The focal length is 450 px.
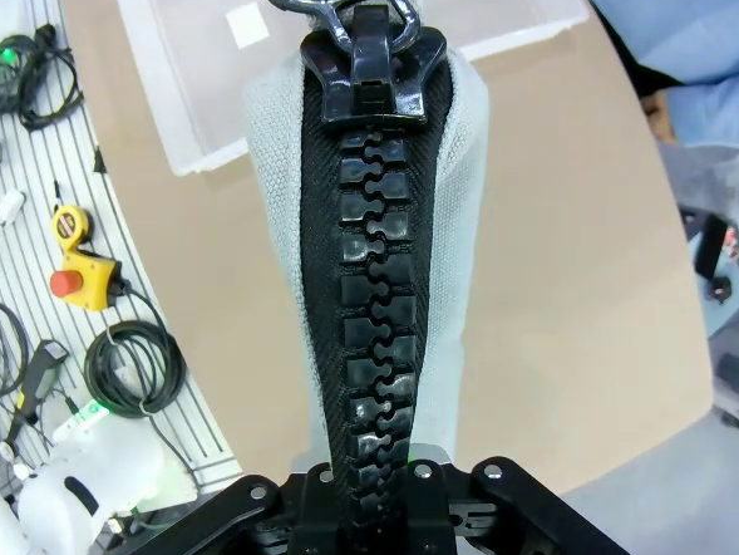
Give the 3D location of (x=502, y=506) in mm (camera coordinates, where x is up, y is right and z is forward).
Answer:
(-52, 31, 92)

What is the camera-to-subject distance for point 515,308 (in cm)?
46.9

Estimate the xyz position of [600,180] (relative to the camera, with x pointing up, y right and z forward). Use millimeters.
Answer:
(108, 252, 449)

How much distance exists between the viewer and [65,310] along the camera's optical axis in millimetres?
621

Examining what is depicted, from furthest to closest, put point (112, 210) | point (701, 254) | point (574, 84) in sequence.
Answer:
point (701, 254) > point (112, 210) > point (574, 84)

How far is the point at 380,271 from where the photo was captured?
87 millimetres

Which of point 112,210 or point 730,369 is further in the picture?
point 730,369

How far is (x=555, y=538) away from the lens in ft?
0.257

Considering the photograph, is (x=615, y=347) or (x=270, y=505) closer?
(x=270, y=505)

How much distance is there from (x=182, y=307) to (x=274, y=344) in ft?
0.370

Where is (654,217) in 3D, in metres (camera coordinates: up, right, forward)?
(0.071, 0.327, 0.450)

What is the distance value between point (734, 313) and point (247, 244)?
3.900ft

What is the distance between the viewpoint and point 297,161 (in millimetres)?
93

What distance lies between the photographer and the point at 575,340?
0.471 meters

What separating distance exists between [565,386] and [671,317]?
161 mm

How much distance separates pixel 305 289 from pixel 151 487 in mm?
701

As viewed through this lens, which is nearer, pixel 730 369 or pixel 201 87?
pixel 201 87

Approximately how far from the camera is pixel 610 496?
1455 millimetres

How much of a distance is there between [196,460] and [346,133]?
2.244ft

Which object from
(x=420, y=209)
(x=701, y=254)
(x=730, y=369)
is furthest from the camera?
(x=730, y=369)

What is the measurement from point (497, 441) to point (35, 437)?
2.567 ft

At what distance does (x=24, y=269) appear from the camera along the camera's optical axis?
2.021 feet

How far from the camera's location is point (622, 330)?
468 millimetres
